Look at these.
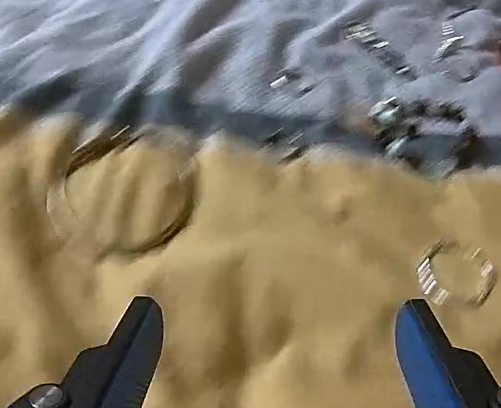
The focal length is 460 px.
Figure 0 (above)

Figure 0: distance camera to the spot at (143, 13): 298 millimetres
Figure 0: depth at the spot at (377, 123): 271 millimetres
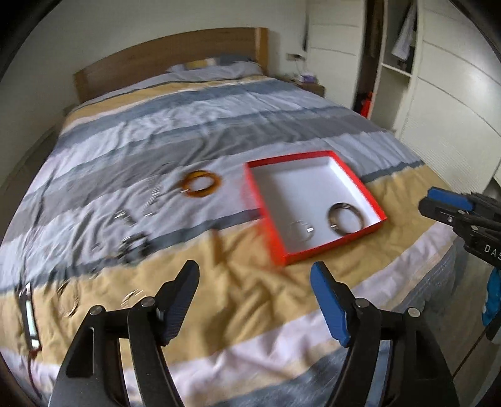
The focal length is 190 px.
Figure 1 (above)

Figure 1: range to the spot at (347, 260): 267 millimetres
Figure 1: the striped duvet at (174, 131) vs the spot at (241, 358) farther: the striped duvet at (174, 131)
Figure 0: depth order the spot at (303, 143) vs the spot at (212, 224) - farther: the spot at (303, 143)
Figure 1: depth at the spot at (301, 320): 215 millimetres
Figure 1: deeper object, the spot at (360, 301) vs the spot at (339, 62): the spot at (339, 62)
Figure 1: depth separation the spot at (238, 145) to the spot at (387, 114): 822 millimetres
